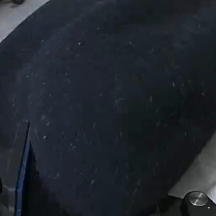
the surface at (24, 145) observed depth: 98 millimeters
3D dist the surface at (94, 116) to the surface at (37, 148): 26 millimeters
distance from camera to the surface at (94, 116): 96 millimeters
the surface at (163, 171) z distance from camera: 89 millimeters
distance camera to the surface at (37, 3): 1537 millimeters
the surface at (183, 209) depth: 79 millimeters
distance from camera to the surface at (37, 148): 97 millimeters
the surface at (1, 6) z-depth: 1678 millimeters
